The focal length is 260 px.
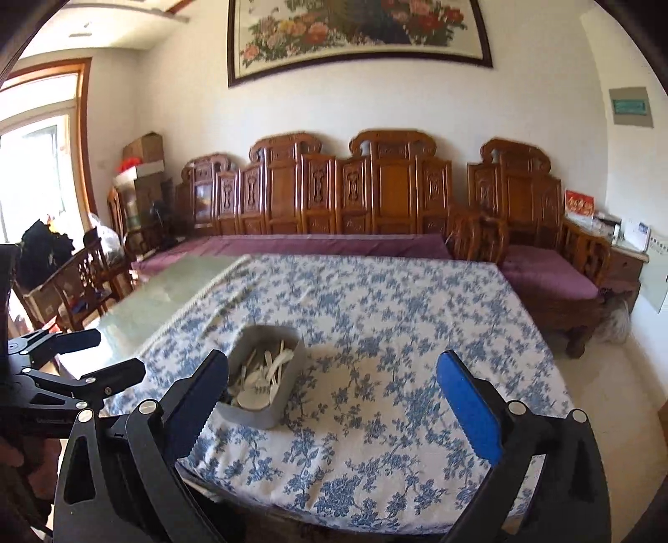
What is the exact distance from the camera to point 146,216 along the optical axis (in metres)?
1.621

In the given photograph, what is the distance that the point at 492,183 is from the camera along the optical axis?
4.031ft

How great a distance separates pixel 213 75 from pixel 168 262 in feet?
4.852

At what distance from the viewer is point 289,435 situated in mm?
339

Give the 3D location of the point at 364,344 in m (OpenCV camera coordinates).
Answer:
(0.065, 0.129, 0.519)

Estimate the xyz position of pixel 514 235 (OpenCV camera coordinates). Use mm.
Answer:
(1093, -281, 1251)

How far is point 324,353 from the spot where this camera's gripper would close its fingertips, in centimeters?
39.1

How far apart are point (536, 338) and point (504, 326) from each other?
9.1 cm

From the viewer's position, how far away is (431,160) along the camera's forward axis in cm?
129.4

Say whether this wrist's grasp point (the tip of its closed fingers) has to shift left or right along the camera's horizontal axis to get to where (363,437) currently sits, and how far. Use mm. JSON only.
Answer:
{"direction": "right", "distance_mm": 45}

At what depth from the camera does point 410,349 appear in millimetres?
491

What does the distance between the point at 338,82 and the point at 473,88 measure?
844 mm

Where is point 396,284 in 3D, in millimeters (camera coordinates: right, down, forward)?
(186, 7, 730)

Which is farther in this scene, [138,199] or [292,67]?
[138,199]

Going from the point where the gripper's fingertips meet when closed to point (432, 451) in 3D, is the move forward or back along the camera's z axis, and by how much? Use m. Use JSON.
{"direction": "forward", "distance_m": 0.162}

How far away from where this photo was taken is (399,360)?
0.469m

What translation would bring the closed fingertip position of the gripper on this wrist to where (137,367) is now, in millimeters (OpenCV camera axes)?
(-135, 22, 3)

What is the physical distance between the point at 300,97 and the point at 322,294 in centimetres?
139.5

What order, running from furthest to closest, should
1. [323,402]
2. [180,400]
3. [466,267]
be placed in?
[466,267] → [323,402] → [180,400]

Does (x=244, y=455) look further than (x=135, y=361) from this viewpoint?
Yes

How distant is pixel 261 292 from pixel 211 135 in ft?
5.253

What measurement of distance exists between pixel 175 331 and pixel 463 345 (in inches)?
27.66

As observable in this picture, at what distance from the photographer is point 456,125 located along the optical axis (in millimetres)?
1199

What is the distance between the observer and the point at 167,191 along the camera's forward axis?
182.3 centimetres

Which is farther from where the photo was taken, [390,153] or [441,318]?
[390,153]

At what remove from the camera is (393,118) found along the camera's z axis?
129.0 cm

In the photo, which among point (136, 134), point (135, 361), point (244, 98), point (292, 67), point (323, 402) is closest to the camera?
point (135, 361)
